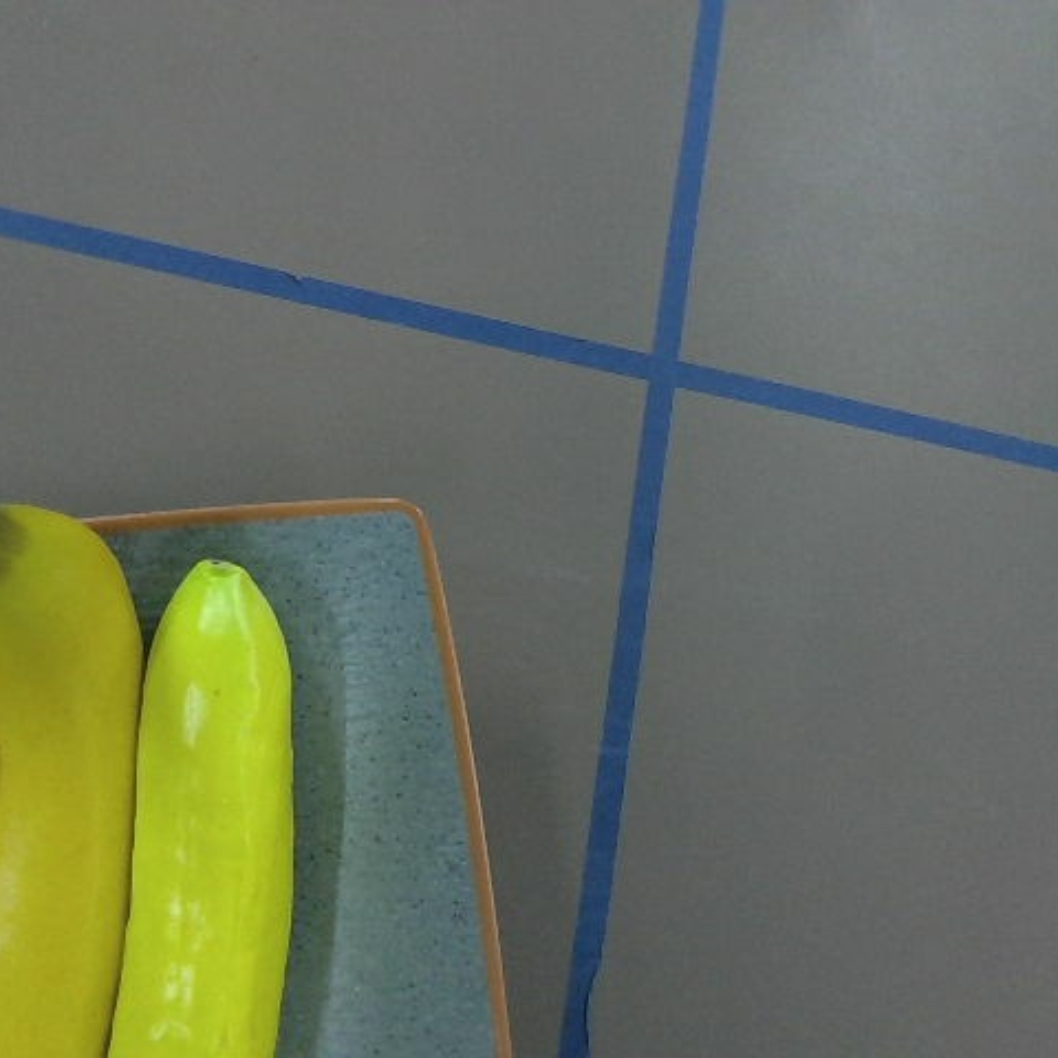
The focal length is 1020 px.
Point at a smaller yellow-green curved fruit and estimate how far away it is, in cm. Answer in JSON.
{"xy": [210, 858], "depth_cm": 24.8}
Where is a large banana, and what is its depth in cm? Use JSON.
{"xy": [49, 627], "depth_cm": 23.0}
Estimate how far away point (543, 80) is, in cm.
38.7
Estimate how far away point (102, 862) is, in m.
0.25
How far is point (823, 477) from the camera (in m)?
0.38
